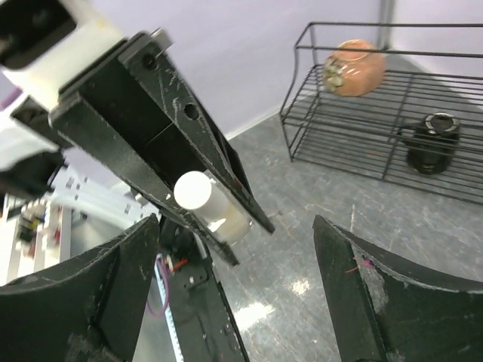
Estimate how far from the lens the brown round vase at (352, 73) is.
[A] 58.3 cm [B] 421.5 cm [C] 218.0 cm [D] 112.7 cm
A
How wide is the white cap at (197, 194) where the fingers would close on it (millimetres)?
16 mm.
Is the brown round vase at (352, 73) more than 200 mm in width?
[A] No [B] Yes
A
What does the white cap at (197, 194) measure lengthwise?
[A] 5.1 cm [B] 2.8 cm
B
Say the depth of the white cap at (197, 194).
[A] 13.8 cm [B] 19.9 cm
A
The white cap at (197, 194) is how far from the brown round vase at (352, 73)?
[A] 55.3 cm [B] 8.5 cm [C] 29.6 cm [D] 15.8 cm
A
